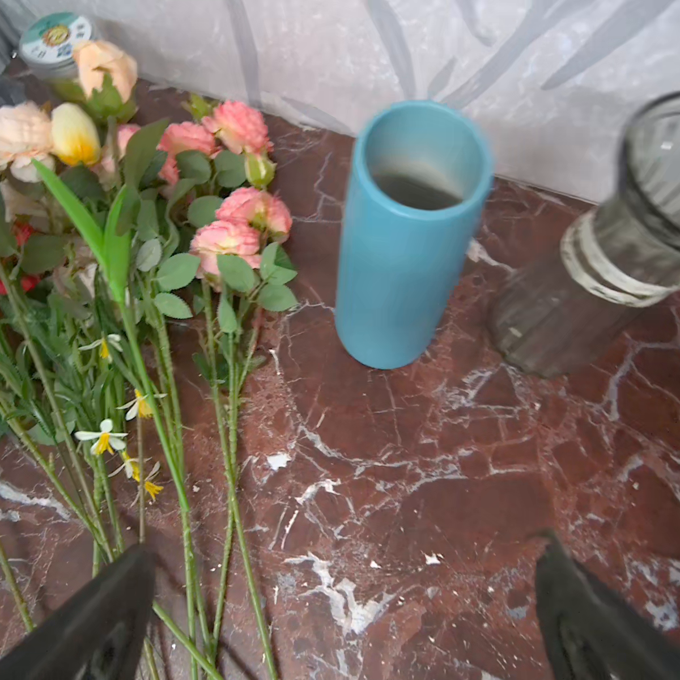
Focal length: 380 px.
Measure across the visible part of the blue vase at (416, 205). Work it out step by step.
Real size ≈ 20.9 cm
Edges: (388, 368), (434, 102)
Apparent size = √((434 - 388)² + (368 - 102)²) = 270 px
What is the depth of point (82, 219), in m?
0.315
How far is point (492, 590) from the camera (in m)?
0.324
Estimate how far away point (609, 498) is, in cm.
34.5
